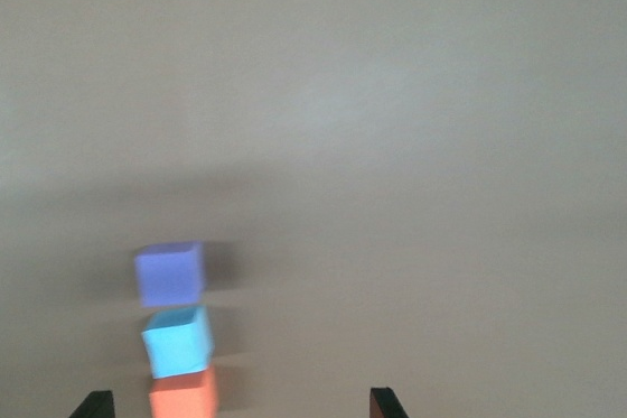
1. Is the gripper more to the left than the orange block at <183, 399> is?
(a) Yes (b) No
b
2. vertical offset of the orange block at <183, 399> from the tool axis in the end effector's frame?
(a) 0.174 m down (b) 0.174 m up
a
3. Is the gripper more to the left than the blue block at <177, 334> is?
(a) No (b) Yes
a
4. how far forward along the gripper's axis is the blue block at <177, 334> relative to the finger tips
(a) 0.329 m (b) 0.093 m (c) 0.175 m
a
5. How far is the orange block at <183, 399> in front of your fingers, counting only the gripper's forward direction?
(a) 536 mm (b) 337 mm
b
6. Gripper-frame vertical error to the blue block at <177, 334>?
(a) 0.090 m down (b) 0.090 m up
a
